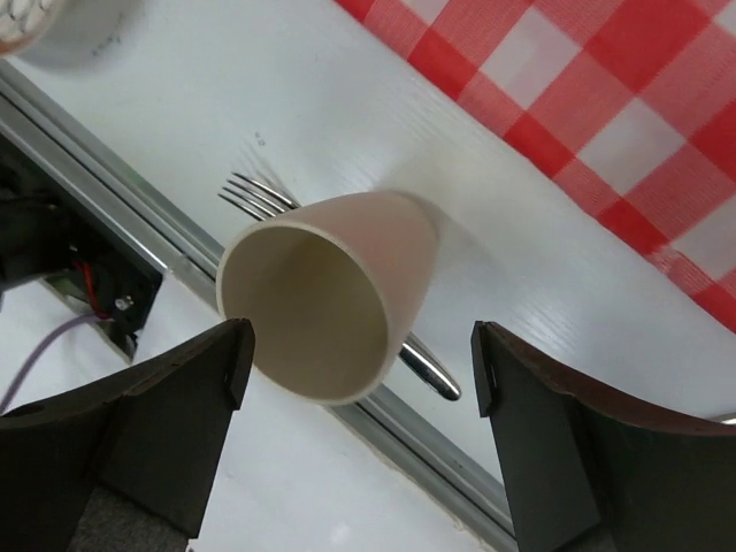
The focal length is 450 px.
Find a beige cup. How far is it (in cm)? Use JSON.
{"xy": [328, 276], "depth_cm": 23.6}
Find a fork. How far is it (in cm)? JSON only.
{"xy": [259, 200], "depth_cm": 28.5}
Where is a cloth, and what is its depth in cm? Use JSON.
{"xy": [612, 92], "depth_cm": 18.5}
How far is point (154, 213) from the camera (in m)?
0.328
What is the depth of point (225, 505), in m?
0.421
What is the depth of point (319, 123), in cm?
25.2
